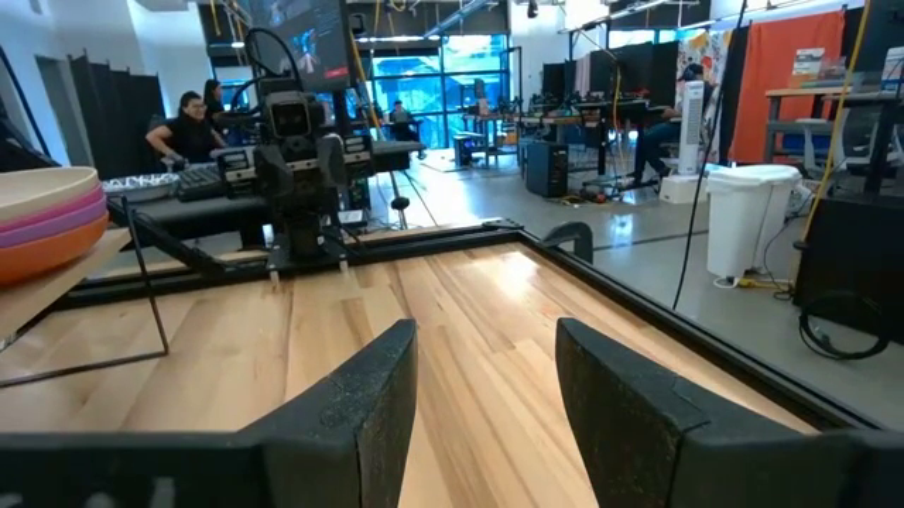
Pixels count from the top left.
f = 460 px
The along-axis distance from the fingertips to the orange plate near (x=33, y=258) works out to nineteen centimetres.
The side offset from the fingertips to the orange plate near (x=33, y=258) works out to twenty-nine centimetres to the left.
